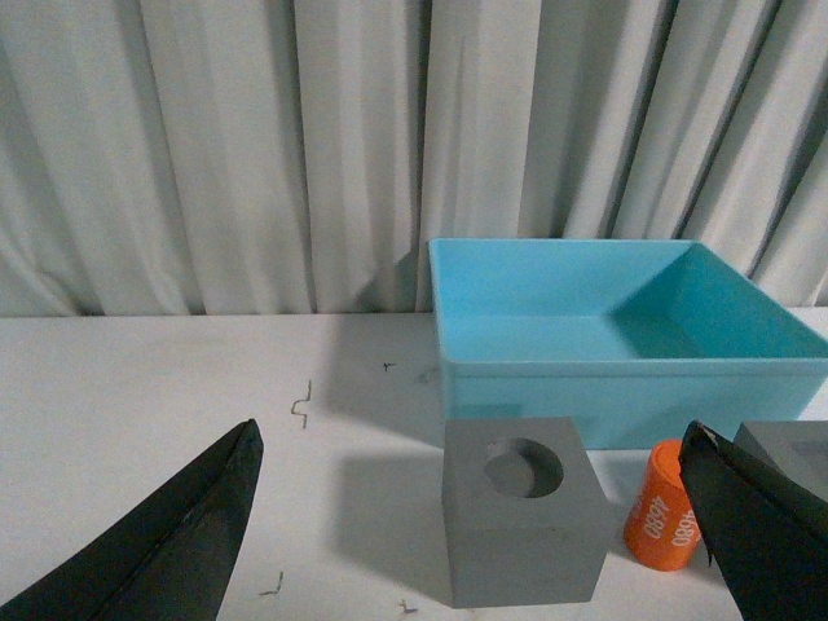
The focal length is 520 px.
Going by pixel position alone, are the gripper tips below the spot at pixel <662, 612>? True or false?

False.

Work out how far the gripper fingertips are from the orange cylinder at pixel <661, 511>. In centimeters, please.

Estimated at 28.8 cm.

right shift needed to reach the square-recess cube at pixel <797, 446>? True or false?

True

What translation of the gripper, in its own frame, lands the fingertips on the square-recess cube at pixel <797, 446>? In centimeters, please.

Go 23.9 cm right, 16.7 cm down and 16.6 cm forward.

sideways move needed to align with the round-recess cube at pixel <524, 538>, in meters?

Estimate: 0.054 m right.

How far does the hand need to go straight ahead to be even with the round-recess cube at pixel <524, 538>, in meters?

About 0.113 m along the axis.

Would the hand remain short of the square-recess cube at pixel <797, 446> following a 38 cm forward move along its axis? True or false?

False

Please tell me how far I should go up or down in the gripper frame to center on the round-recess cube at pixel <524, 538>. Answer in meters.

The up/down offset of the round-recess cube at pixel <524, 538> from the tool axis, in the gripper's frame, is 0.185 m down.

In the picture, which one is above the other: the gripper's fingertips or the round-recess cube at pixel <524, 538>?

In the picture, the gripper's fingertips are above the round-recess cube at pixel <524, 538>.

